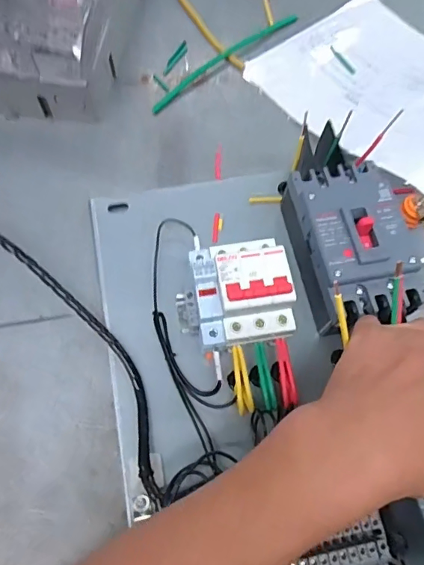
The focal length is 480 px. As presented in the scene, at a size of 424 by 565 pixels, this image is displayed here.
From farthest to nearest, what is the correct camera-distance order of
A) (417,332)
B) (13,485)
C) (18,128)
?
(18,128), (13,485), (417,332)

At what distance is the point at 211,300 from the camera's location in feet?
1.176

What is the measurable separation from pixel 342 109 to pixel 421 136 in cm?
8.7

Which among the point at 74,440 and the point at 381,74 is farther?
the point at 381,74

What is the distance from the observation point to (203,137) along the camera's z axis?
0.487m

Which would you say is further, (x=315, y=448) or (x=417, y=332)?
(x=417, y=332)

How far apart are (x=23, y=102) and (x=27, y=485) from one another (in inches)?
14.20

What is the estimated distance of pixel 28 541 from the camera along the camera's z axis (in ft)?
1.174

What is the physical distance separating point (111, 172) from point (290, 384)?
26.1 cm

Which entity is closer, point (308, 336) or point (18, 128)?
point (308, 336)

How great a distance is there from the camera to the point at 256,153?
0.484m

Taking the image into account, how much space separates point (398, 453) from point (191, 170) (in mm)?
321

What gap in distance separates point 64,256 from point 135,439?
6.49 inches

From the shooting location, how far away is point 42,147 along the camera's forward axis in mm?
487

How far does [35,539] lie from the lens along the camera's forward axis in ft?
1.179

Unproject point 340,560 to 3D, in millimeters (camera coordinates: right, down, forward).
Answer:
(80, 174, 311)

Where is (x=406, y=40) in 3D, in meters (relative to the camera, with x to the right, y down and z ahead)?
(0.226, -0.281, 0.542)

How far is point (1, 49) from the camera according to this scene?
0.441 meters

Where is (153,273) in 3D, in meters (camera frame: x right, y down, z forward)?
(-0.051, -0.009, 0.416)

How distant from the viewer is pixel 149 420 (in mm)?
376

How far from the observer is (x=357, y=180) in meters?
0.398

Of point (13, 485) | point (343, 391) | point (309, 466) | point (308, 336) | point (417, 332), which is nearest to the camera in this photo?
point (309, 466)

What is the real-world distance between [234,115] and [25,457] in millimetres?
376
